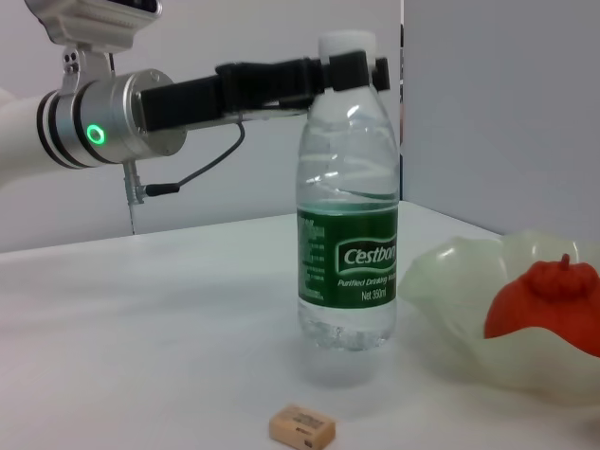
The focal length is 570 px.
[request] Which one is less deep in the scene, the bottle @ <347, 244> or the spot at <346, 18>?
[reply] The bottle @ <347, 244>
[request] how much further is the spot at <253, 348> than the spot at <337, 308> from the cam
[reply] 10.7 cm
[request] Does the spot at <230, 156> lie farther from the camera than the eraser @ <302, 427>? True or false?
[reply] True
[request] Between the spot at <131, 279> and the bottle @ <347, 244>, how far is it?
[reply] 34.9 cm
